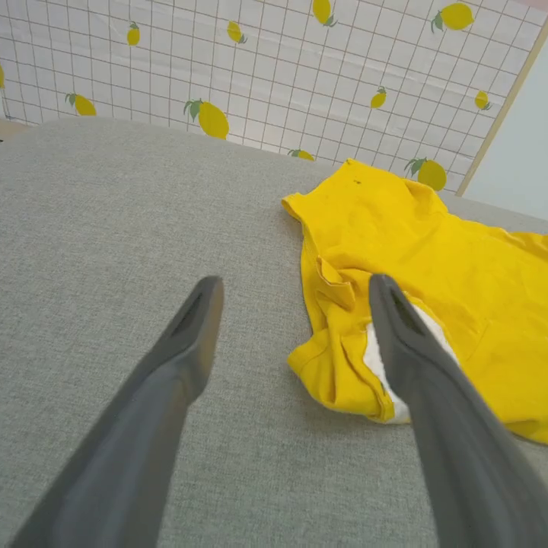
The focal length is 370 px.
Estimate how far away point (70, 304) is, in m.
0.22
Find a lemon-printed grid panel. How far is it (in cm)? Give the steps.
Pixel: (252, 68)
Opposite edges: (2, 96), (509, 96)
Span in the image = 509 - 2 = 507 px
Actual span ≈ 125.9 cm
Depth = focal length · actual span / span in the image = 370 · 125.9 / 507 = 91.9 cm
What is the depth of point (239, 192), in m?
0.35
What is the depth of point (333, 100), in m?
0.88
